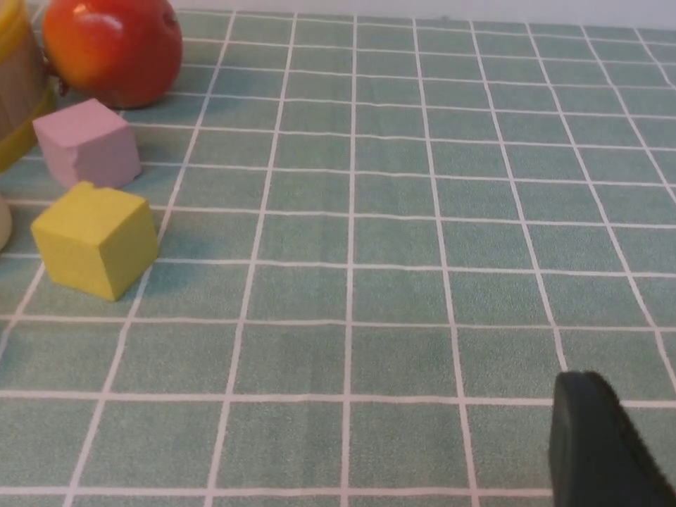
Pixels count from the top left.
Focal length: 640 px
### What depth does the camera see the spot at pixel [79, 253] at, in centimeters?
28.4

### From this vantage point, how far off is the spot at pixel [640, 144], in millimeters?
405

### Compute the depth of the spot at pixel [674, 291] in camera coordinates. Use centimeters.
30.7

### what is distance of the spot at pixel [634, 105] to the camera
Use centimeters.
44.0

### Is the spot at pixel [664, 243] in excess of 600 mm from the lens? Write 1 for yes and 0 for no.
0

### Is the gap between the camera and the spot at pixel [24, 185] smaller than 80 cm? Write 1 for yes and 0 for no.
1

